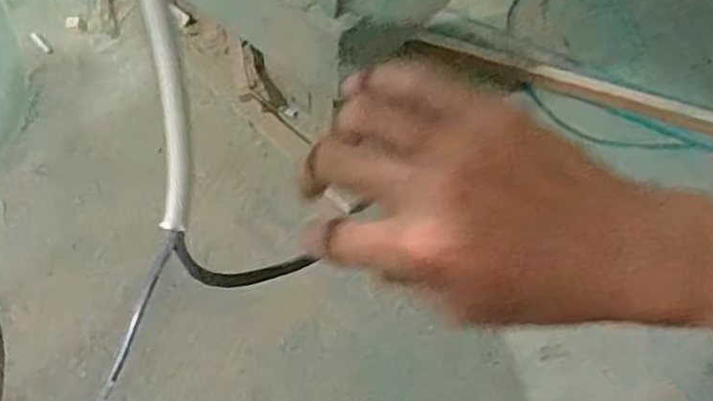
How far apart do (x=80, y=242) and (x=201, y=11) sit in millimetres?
368

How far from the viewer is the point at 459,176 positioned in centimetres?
24.7

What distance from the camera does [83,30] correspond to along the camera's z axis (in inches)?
38.47

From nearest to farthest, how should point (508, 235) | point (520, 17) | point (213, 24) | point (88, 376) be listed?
1. point (508, 235)
2. point (88, 376)
3. point (213, 24)
4. point (520, 17)

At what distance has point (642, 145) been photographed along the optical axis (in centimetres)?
93.0

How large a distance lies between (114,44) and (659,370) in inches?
32.73

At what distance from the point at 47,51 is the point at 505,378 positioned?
791 millimetres

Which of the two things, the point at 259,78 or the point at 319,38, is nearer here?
the point at 319,38

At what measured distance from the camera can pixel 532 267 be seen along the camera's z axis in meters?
0.25

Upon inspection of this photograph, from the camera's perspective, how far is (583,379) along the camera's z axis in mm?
709

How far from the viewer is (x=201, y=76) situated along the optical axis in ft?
3.05

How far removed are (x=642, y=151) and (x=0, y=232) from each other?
850 mm

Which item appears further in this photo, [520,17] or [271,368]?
[520,17]

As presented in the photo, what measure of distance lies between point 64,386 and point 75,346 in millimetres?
48

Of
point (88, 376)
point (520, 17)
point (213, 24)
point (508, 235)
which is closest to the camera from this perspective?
point (508, 235)

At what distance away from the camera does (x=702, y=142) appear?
888mm

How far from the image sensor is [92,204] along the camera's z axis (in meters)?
0.82

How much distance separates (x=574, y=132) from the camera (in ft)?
3.15

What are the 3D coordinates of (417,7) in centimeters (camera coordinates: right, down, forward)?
(6.8, -22.4, 80.6)

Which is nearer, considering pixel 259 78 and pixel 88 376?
pixel 88 376

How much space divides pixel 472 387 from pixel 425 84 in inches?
19.80

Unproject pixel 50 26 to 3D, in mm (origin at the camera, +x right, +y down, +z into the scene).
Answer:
(-467, -264, 984)

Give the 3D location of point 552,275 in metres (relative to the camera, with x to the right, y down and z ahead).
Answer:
(0.072, 0.028, 0.249)
